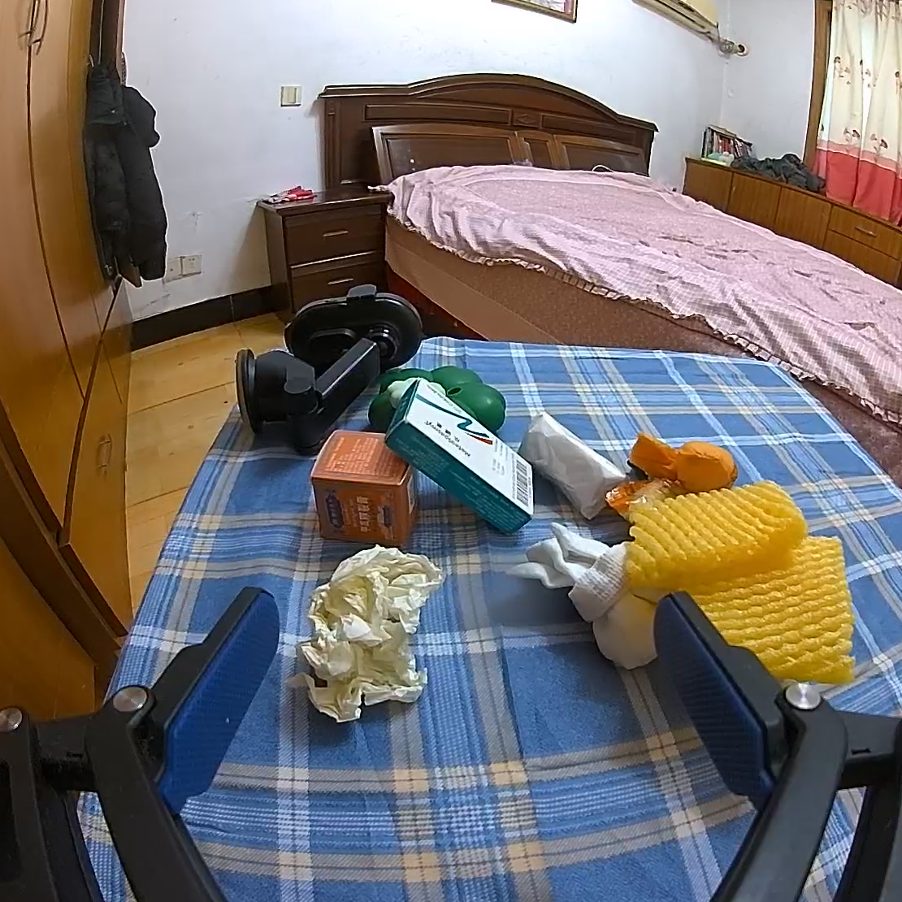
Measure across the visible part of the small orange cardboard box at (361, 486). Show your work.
True span ≈ 5.3 cm
Opposite edges: (310, 481), (414, 492)
Span in pixels = √((414 − 310)² + (492 − 481)²) = 105 px
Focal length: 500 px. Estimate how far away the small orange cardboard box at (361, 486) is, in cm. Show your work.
Depth = focal length × true span / span in pixels = 500 × 5.3 / 105 = 25.2 cm
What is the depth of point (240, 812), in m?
0.141
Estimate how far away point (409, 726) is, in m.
0.183
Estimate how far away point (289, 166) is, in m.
1.721
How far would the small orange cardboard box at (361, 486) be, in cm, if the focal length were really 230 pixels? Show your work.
Depth = focal length × true span / span in pixels = 230 × 5.3 / 105 = 11.6 cm
